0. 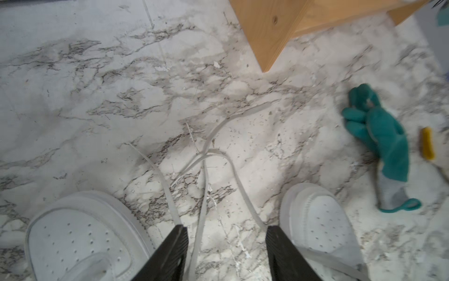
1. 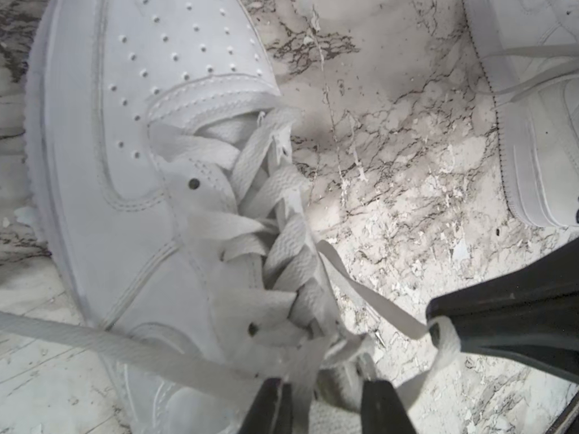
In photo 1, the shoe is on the right.
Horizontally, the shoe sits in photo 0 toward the left.
